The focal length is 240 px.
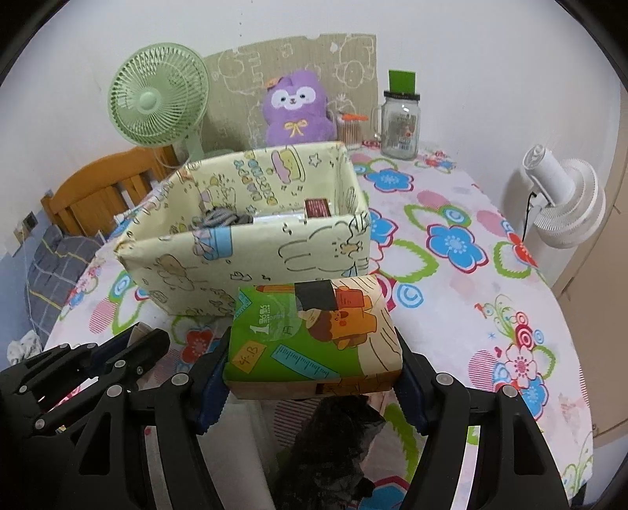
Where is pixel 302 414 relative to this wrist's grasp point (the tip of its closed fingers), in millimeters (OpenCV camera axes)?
(-8, 66, 19)

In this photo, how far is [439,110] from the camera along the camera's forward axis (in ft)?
1.453

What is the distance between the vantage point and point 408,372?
0.080 m

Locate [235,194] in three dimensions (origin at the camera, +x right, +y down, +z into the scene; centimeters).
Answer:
(-9.2, -9.0, 27.2)

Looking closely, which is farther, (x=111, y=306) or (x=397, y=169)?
(x=397, y=169)

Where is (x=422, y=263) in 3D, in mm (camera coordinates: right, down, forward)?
(116, -6, 235)

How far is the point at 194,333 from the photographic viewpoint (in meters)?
0.201

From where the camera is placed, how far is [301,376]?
0.269 ft

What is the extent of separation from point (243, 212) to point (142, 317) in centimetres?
17.7

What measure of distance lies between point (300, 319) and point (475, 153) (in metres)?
0.699

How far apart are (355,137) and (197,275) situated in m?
0.457

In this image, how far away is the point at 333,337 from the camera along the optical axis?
0.092 m

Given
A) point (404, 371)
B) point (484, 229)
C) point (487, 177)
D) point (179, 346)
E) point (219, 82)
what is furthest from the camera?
point (487, 177)

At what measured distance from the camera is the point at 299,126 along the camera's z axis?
16.01 inches

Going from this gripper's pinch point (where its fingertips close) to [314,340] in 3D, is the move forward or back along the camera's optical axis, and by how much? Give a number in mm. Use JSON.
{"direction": "back", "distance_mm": 38}

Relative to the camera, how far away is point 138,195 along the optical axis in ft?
2.053

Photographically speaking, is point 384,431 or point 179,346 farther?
point 179,346

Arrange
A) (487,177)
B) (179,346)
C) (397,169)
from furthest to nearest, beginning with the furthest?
1. (487,177)
2. (397,169)
3. (179,346)

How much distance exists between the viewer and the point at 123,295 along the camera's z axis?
0.802 ft

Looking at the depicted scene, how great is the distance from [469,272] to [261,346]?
0.229 m

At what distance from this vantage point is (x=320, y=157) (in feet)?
0.800

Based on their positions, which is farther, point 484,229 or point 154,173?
point 154,173

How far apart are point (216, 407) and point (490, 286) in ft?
0.849

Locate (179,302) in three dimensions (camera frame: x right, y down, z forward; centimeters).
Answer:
(-11.7, 3.0, 19.1)

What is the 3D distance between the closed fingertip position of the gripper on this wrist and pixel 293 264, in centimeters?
4.8

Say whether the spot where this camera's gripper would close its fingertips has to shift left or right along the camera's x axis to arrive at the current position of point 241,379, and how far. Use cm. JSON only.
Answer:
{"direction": "left", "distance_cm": 2.8}

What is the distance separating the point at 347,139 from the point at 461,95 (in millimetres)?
339
